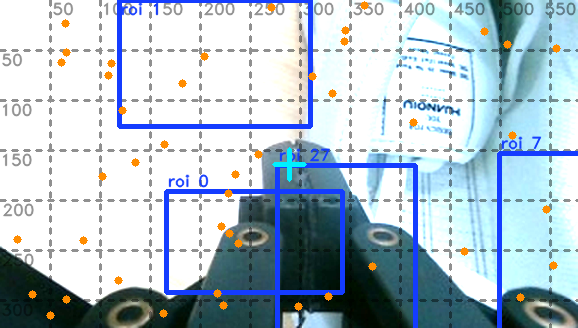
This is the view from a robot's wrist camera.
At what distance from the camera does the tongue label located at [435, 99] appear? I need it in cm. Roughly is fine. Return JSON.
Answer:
{"answer_cm": 15}
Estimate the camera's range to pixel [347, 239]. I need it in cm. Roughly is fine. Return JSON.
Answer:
{"answer_cm": 8}
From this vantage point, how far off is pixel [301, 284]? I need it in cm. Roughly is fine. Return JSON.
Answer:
{"answer_cm": 8}
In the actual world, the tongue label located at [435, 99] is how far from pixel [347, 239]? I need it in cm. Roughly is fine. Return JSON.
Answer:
{"answer_cm": 10}
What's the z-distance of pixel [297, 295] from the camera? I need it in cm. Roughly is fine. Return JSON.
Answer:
{"answer_cm": 8}
